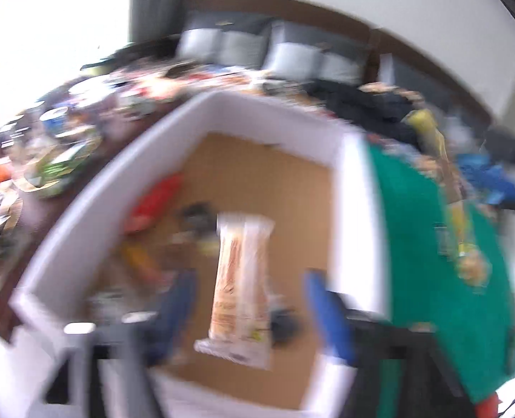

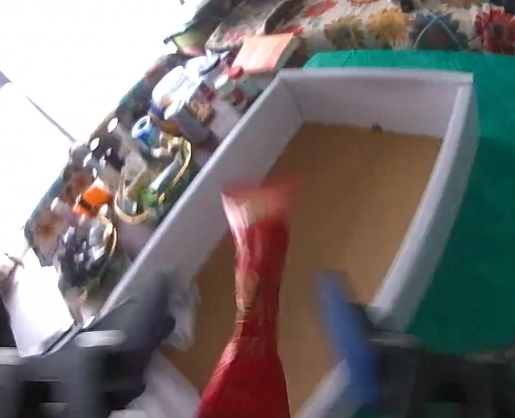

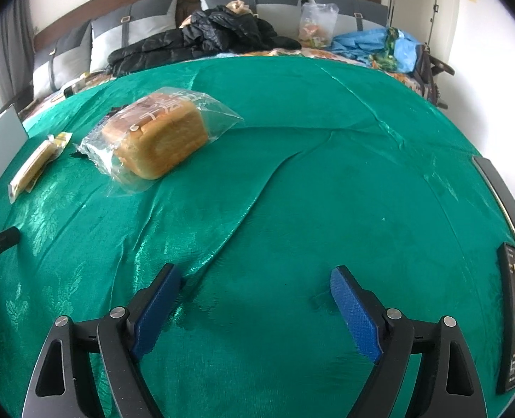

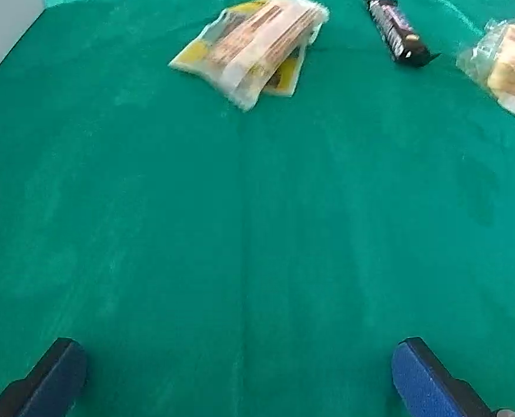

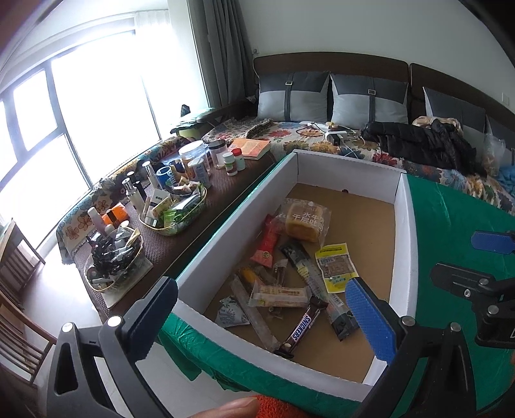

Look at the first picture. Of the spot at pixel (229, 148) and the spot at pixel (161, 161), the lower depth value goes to the spot at pixel (161, 161).
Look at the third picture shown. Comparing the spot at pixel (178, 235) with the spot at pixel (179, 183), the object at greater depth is the spot at pixel (179, 183).
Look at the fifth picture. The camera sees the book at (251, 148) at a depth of 93.7 cm.
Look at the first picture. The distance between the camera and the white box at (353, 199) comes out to 32.1 cm.
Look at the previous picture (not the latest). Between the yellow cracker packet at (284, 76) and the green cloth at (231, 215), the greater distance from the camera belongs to the yellow cracker packet.
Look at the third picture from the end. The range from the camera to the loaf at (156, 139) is 14.1 cm.
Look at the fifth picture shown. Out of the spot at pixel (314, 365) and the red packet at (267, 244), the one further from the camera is the red packet at (267, 244).
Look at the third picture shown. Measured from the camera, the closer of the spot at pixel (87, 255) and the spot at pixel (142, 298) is the spot at pixel (142, 298).
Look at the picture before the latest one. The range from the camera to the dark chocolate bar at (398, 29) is 21.9 cm.
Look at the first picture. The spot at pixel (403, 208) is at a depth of 43.2 cm.
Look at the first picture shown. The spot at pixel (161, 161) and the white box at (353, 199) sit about 30.0 cm from each other.
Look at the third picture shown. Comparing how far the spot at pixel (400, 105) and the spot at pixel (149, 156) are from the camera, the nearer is the spot at pixel (149, 156).
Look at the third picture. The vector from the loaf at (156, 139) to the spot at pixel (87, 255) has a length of 10.0 cm.
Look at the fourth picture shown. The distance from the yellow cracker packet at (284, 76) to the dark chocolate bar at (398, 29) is 10.3 cm.
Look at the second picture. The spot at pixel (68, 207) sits 86.7 cm from the camera.
